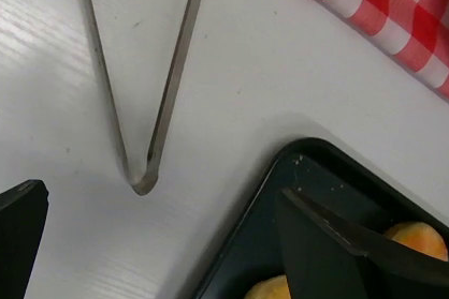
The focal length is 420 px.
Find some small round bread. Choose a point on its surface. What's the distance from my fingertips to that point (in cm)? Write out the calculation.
Where the fingertips would meet: pixel (157, 192), depth ≈ 14.9 cm
Small round bread: pixel (419, 237), depth ≈ 36.0 cm
Ahead = object depth - fingertip depth = 36.0 - 14.9 = 21.1 cm
Right of the fingertips ≈ 21.6 cm
Down from the fingertips ≈ 6.3 cm
Distance = √(ahead² + right² + down²) = √(21.1² + 21.6² + 6.3²) = 30.8 cm
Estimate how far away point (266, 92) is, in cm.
32.3
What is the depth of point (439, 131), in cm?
38.2
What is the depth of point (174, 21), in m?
0.292
